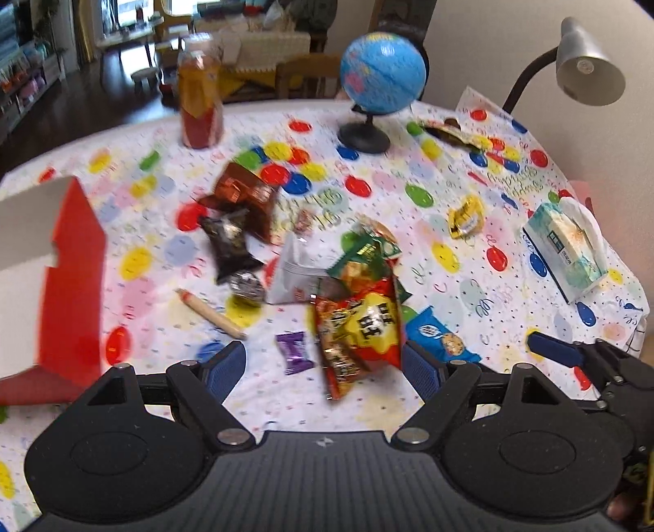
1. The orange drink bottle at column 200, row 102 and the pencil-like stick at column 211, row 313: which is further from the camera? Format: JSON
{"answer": "orange drink bottle"}
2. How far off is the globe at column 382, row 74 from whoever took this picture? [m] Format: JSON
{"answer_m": 0.359}
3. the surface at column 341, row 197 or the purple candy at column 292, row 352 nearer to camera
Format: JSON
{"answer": "purple candy at column 292, row 352"}
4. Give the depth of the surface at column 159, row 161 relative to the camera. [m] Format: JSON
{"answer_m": 0.408}
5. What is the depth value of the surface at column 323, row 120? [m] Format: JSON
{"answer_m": 0.531}
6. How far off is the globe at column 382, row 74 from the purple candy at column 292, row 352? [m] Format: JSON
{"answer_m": 0.378}
